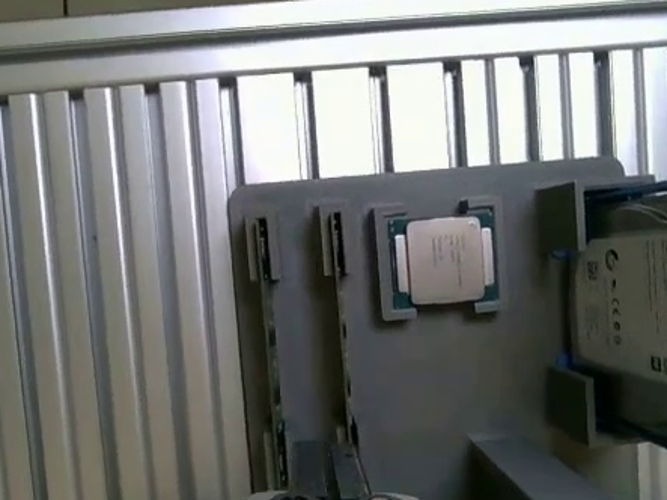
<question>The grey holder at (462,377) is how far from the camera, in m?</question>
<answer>0.318 m, roughly.</answer>
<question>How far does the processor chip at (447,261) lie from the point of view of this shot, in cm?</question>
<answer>Somewhere near 30.3 cm.</answer>
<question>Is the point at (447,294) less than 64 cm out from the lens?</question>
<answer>yes</answer>
